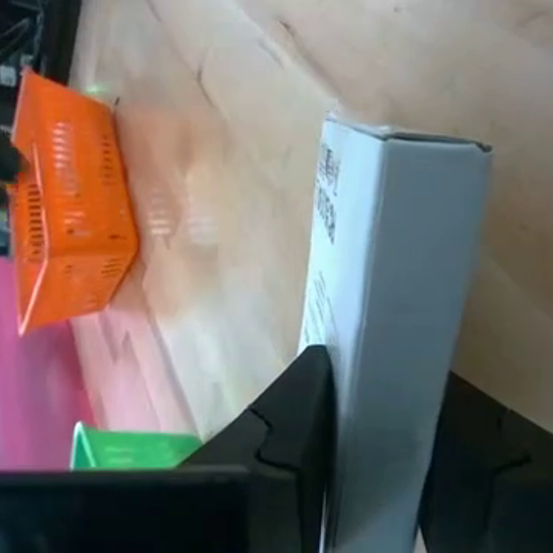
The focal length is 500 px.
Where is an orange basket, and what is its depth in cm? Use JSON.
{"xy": [76, 238], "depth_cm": 29.0}
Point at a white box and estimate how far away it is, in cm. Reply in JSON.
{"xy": [400, 178], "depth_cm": 6.1}
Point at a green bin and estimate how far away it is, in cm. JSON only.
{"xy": [106, 450], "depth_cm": 21.5}
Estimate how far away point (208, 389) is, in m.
0.245
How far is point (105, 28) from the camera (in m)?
0.373
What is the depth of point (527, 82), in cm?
11.5
